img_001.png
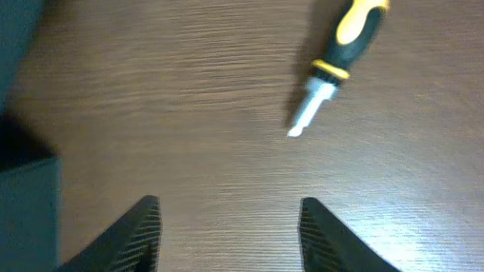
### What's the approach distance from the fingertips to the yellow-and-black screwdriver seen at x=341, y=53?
0.140 metres

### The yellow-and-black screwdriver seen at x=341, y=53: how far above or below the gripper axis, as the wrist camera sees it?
0.010 metres up

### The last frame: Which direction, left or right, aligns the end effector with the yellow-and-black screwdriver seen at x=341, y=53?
right

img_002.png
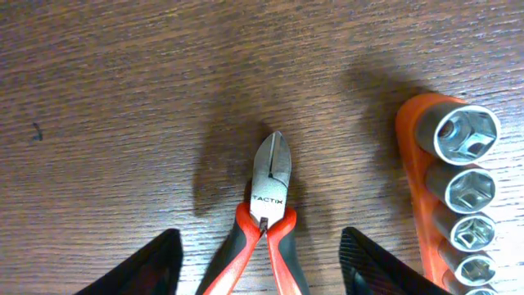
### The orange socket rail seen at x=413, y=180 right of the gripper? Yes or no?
yes

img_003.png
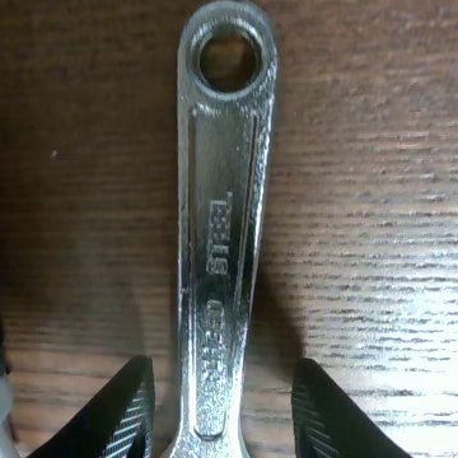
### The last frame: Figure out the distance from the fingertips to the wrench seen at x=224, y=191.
0.044 metres

